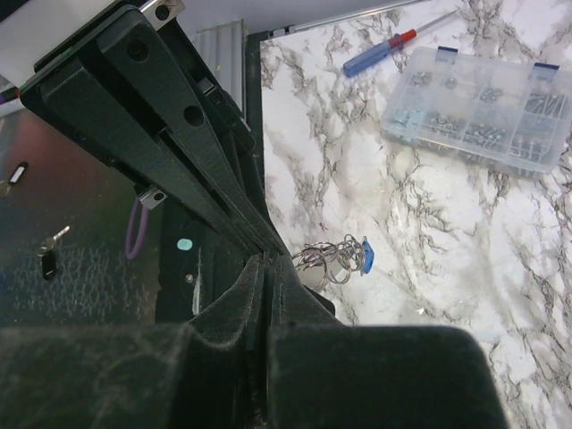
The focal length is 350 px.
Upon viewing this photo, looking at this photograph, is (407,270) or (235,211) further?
(407,270)

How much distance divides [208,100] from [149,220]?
0.39 m

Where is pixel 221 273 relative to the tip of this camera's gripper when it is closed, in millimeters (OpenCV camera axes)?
(-83, 56, 314)

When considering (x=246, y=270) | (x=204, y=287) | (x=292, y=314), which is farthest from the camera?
(x=204, y=287)

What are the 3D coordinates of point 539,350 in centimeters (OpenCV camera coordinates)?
(25.3, 13.5, 34.9)

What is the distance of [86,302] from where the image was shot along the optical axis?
0.49 metres

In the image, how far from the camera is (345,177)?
18.67 inches

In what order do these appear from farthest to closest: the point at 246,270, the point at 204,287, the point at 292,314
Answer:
1. the point at 204,287
2. the point at 246,270
3. the point at 292,314

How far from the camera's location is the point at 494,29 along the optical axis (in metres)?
0.51

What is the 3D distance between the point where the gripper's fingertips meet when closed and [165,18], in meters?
0.12

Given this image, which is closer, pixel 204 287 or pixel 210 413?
pixel 210 413

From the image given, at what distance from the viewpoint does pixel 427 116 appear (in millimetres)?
455

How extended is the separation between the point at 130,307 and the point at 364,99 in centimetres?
44.3

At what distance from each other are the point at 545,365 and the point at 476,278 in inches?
4.00

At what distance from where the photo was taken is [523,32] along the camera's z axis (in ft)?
1.63

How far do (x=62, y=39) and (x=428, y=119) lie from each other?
0.42 m

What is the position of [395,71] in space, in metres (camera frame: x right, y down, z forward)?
(0.160, -0.219, 0.523)

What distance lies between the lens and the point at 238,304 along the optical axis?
90 millimetres

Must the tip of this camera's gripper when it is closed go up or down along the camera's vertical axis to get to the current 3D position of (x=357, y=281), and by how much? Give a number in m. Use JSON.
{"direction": "down", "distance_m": 0.058}

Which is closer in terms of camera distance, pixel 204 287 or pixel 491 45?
pixel 204 287

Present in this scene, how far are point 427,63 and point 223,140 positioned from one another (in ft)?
1.33

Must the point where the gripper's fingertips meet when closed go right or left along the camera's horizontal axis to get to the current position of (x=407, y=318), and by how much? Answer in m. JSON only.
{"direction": "right", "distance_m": 0.138}

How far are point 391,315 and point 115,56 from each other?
0.36 metres

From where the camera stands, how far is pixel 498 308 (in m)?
0.37

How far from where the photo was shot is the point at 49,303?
0.51 meters

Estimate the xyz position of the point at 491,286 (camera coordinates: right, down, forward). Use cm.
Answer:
(22.2, 7.6, 38.1)

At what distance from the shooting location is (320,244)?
1.460 ft
